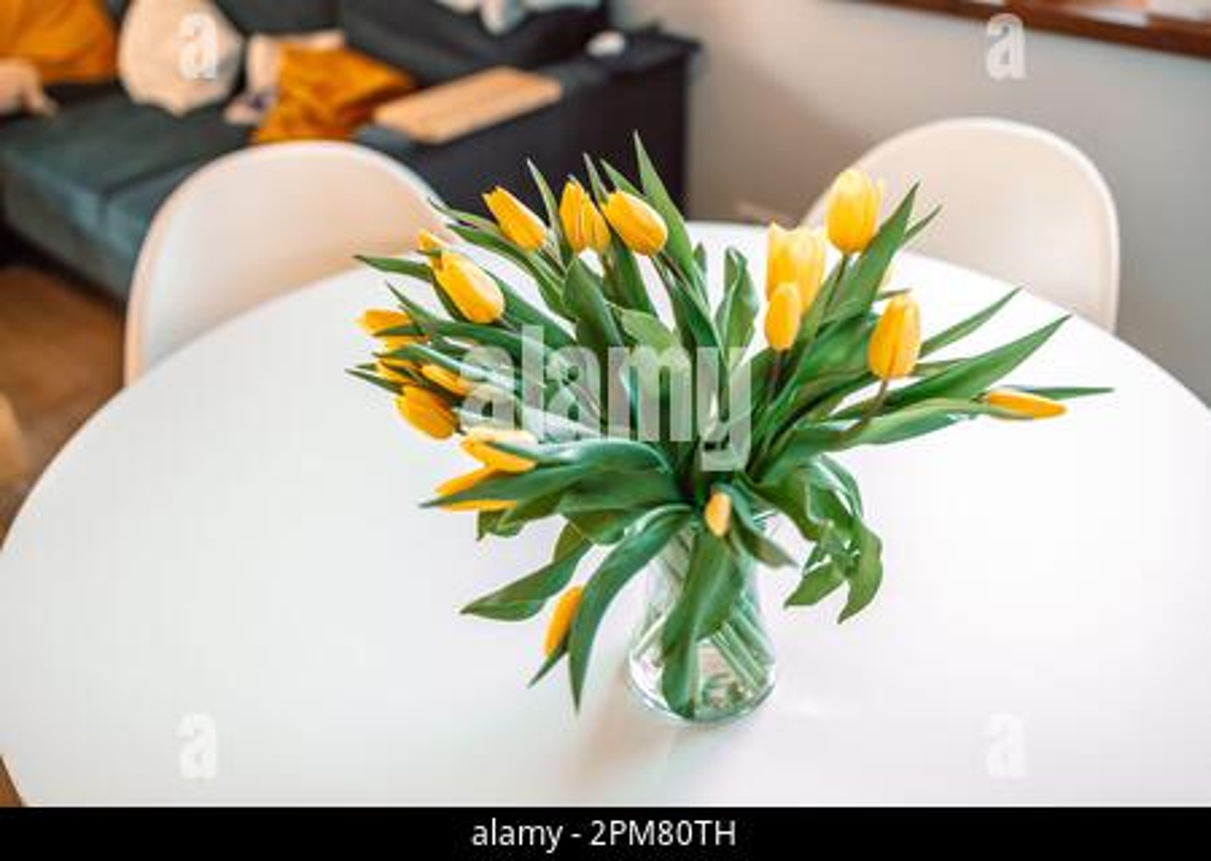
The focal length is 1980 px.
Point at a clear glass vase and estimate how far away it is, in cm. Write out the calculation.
Pixel: (714, 655)
Opposite edges: (666, 550), (730, 719)
Size in the image = sqrt((730 - 666)^2 + (719 - 550)^2) = 181 px
Physical size ≈ 13.8 cm
Depth = focal length * physical size / size in the image = 1980 * 13.8 / 181 = 151.0 cm
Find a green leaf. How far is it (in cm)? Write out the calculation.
Pixel: (614, 585)
Opposite edges: (574, 700), (668, 507)
Size in the image = sqrt((668 - 574)^2 + (700 - 507)^2) = 215 px
Physical size ≈ 15.1 cm
Depth = focal length * physical size / size in the image = 1980 * 15.1 / 215 = 139.1 cm
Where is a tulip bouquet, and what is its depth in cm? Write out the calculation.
Pixel: (676, 410)
Opposite edges: (353, 372), (1085, 394)
Size in the image = sqrt((1085 - 353)^2 + (394 - 372)^2) = 732 px
Physical size ≈ 52.6 cm
Depth = focal length * physical size / size in the image = 1980 * 52.6 / 732 = 142.3 cm
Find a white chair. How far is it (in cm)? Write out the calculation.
Pixel: (265, 235)
Opposite edges: (130, 302), (405, 168)
Size in the image = sqrt((405 - 130)^2 + (302 - 168)^2) = 306 px
Physical size ≈ 33.4 cm
Depth = focal length * physical size / size in the image = 1980 * 33.4 / 306 = 216.1 cm
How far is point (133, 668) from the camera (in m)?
1.567
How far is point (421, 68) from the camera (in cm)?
317.4
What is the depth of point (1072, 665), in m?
1.536
